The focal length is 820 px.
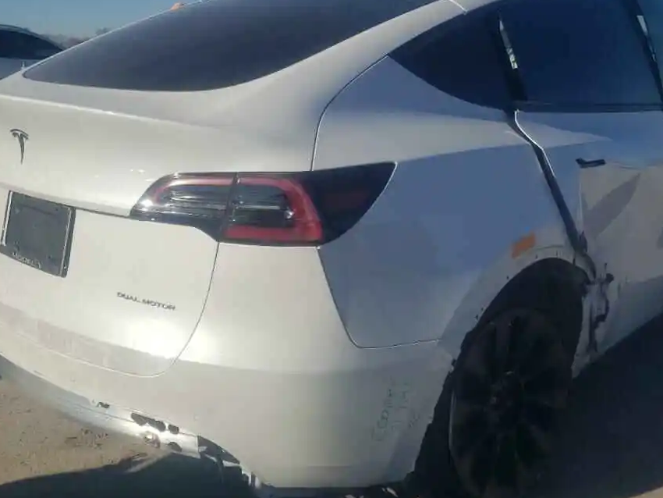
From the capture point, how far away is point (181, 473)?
119 inches

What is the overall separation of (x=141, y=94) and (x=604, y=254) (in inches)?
65.6

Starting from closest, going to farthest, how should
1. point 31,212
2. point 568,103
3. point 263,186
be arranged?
point 263,186 < point 31,212 < point 568,103

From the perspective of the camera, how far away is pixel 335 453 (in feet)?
6.95

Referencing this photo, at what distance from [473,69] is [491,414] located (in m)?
1.08

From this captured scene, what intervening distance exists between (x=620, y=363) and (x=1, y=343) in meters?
2.75

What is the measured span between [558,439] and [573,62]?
1.40 m

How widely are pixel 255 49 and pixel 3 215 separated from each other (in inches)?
35.3

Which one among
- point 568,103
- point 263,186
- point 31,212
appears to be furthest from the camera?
point 568,103

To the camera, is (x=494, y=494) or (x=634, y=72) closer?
(x=494, y=494)

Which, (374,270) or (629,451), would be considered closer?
(374,270)

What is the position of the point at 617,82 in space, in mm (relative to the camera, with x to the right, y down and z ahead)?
(1132, -659, 3197)

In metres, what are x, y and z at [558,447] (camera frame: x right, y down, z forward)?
(0.87, 0.76, 3.13)

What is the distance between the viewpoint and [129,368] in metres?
2.16

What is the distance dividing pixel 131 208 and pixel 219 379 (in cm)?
49

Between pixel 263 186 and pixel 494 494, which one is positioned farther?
pixel 494 494

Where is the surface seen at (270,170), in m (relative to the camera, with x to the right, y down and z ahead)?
(-0.15, -0.19, 2.00)

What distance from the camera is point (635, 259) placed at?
3112mm

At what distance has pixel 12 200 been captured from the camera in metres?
2.47

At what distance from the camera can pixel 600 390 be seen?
3.63m

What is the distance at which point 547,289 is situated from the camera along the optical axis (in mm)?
2683

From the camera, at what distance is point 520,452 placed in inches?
107

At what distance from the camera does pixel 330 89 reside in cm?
221
